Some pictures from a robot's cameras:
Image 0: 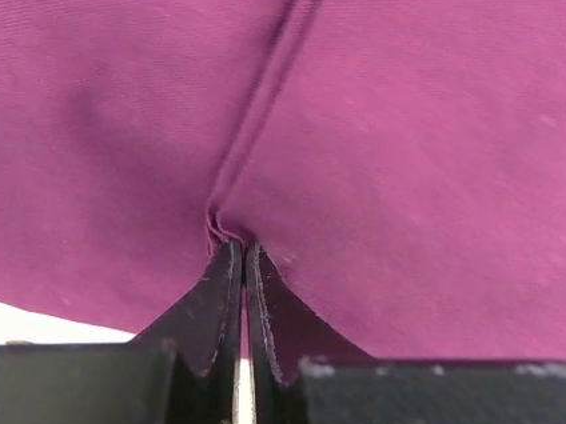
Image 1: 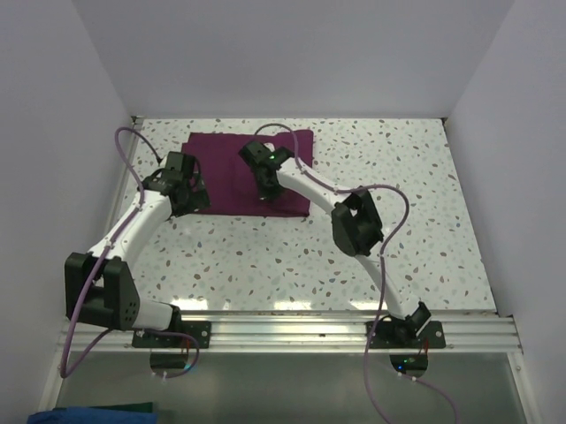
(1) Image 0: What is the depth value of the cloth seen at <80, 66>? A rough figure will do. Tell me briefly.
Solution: Close to 124 mm.
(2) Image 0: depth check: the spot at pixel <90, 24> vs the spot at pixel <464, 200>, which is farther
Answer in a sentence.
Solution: The spot at pixel <464, 200> lies farther out.
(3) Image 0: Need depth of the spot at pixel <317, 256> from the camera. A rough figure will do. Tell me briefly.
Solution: Approximately 151 mm.
